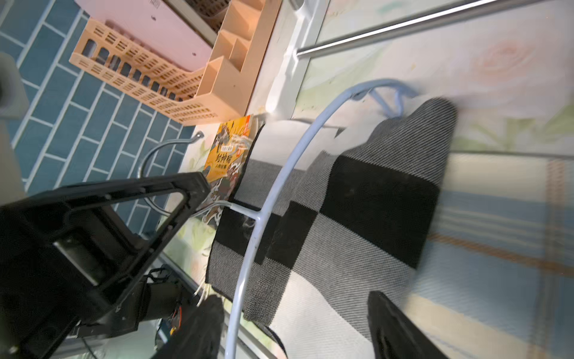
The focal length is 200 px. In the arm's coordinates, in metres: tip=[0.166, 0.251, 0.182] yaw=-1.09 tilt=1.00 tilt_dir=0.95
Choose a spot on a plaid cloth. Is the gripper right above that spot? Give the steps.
Plaid cloth: at (343, 240)
Going straight down, the gripper lands at: (369, 288)
Gap right in the picture ≈ -0.020 m
Gap up in the picture ≈ 0.044 m
Picture right, in the arm's axes = (cos(yaw), sin(yaw)) = (cos(-1.09), sin(-1.09)) = (0.462, -0.887)
Picture up, in the arm's axes = (-sin(yaw), cos(yaw)) = (0.887, 0.462)
Move = gap right · picture right + gap up · picture up = -0.020 · (0.462, -0.887) + 0.044 · (0.887, 0.462) = (0.030, 0.038) m
Goal = tip + move = (0.166, 0.251) + (0.030, 0.038) = (0.196, 0.289) m
Distance to move = √(0.030² + 0.038²) = 0.048 m
Lined up (within 0.02 m)? 0.048 ≥ 0.02, so no
